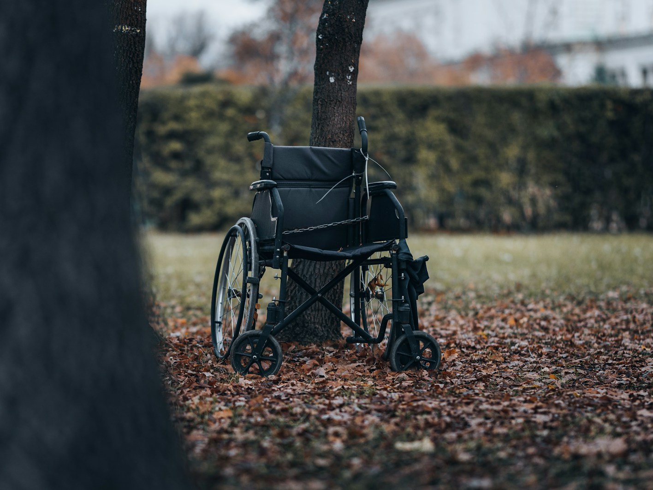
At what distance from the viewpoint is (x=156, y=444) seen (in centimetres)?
213

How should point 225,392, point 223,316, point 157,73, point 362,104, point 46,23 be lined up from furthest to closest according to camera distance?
1. point 157,73
2. point 362,104
3. point 223,316
4. point 225,392
5. point 46,23

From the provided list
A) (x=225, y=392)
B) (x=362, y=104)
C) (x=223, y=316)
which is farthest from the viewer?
(x=362, y=104)

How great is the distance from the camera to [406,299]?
4136 millimetres

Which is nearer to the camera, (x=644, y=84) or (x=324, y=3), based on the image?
(x=324, y=3)

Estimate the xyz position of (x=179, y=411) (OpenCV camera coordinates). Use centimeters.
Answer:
(-69, 78, 339)

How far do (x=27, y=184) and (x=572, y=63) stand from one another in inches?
1514

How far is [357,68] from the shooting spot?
500cm

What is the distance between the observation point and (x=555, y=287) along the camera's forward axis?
782cm

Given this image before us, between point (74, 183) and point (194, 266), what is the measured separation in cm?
812

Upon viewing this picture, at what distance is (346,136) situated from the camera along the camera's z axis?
4.98 metres

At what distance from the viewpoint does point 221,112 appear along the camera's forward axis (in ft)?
49.6

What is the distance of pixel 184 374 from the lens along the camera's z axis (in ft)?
13.9

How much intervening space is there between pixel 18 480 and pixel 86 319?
1.46ft

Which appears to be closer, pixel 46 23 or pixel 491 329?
pixel 46 23

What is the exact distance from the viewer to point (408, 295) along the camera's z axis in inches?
165

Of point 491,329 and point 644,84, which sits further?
point 644,84

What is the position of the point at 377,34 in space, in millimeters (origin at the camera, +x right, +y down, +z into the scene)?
(2880, -11796, 40648)

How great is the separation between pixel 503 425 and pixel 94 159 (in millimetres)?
2055

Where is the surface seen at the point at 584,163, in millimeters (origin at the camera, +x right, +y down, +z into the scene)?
(5115, -1617, 14438)

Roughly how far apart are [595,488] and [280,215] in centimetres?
216

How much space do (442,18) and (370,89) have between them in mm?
38429

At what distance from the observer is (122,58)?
14.4 ft
